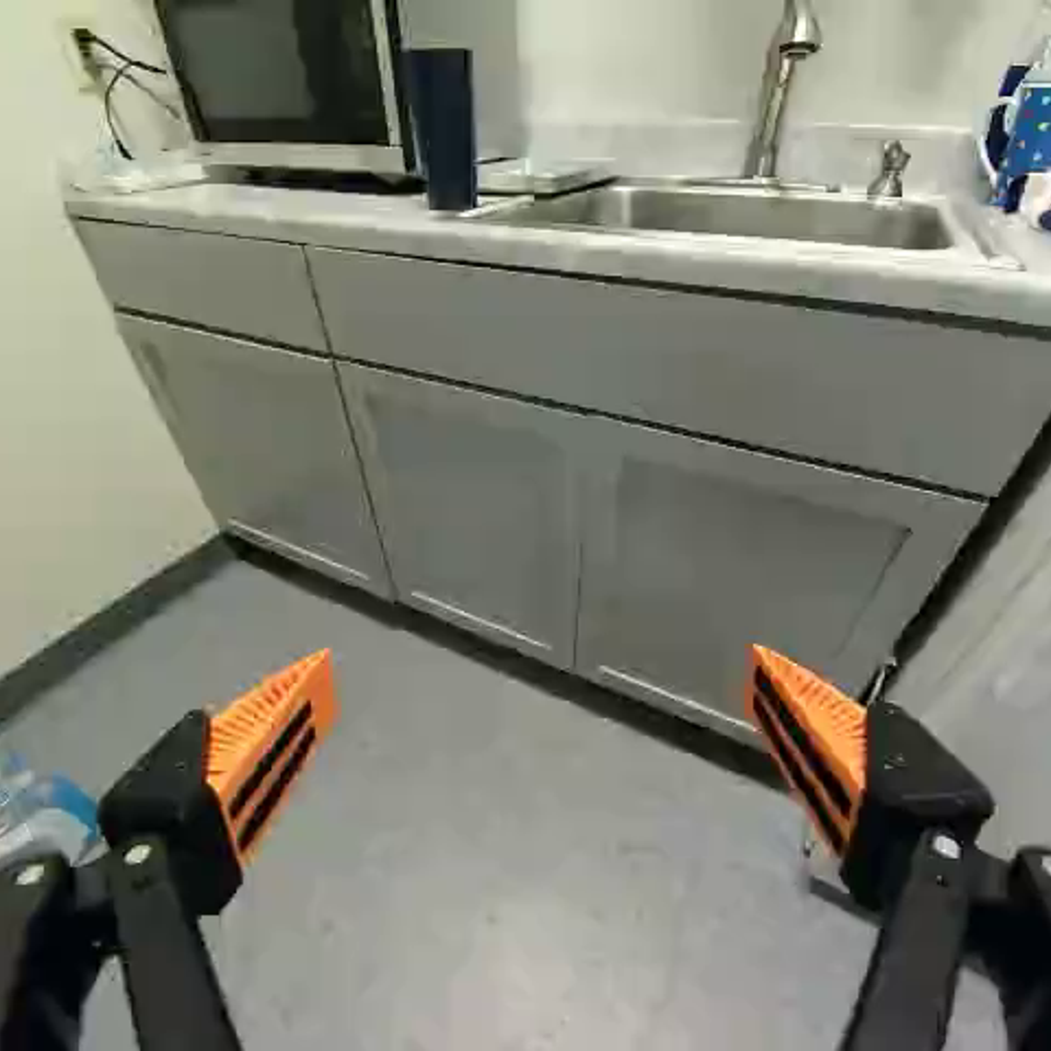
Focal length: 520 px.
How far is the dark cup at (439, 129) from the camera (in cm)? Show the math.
Physical span ≈ 6.9 cm
Edge pixels: (417, 131), (474, 128)
Span in the image = √((474 - 417)² + (131 - 128)²) = 57 px
Depth = focal length · physical span / span in the image = 520 · 6.9 / 57 = 62.9 cm
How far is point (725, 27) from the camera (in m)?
0.80
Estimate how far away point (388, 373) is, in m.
0.74
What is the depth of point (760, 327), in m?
0.50
